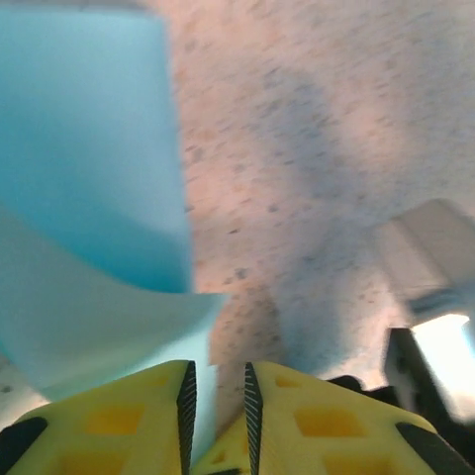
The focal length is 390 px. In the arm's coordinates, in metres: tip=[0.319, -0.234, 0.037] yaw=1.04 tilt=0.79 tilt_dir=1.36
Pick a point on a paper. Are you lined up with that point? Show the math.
Paper: at (48, 198)
Where the gripper would land, going straight down: (158, 338)
Gap right in the picture ≈ -0.025 m
Gap up in the picture ≈ 0.043 m
Picture right, in the arm's axes = (cos(yaw), sin(yaw)) = (cos(1.04), sin(1.04)) = (0.506, 0.862)
Picture up, in the arm's axes = (-sin(yaw), cos(yaw)) = (-0.862, 0.506)
Move = gap right × picture right + gap up × picture up = -0.025 × (0.506, 0.862) + 0.043 × (-0.862, 0.506) = (-0.050, 0.000) m
New position = tip + move = (0.319, -0.234) + (-0.050, 0.000) = (0.269, -0.234) m
Distance to move = √((-0.050)² + 0.000²) = 0.050 m
Lined up (within 0.02 m)? 0.050 ≥ 0.02, so no
